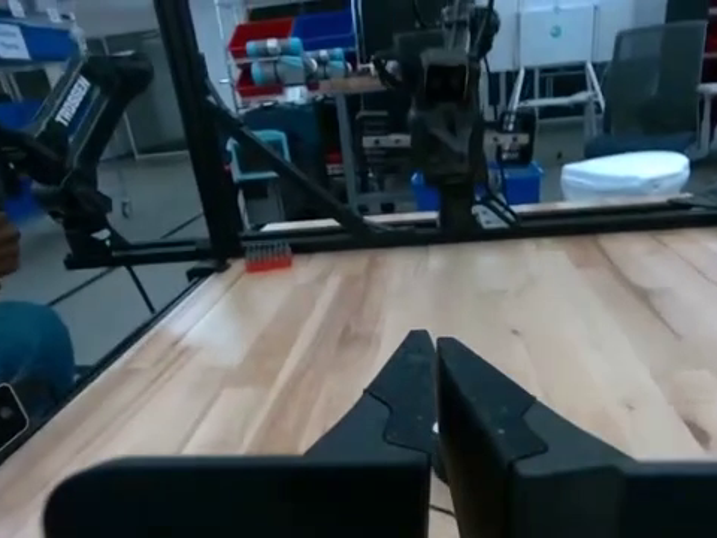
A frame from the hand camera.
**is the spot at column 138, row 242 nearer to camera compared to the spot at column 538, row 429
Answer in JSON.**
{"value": false}

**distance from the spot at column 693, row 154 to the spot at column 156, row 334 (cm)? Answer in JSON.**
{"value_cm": 281.9}

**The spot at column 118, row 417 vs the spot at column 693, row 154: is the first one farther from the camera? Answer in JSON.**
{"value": false}

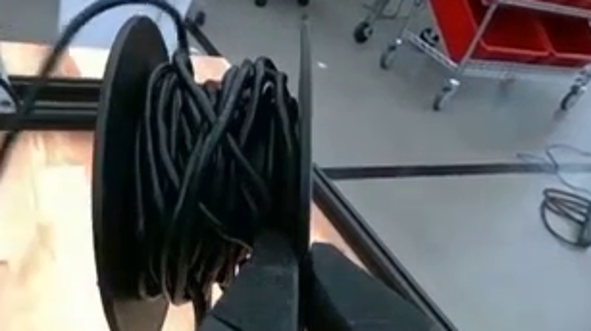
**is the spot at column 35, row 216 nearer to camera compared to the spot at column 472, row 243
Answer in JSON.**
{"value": true}

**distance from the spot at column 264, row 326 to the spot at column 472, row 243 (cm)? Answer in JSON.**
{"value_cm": 228.1}

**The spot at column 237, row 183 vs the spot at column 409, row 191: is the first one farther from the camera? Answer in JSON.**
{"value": false}

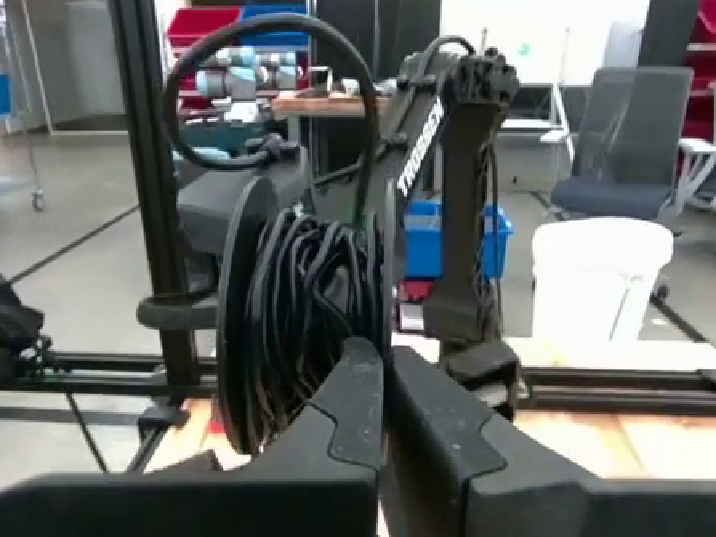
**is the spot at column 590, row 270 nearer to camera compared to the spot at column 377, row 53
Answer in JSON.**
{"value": true}

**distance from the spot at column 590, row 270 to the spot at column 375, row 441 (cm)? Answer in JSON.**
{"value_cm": 174.6}

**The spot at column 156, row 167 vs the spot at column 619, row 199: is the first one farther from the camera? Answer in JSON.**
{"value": false}

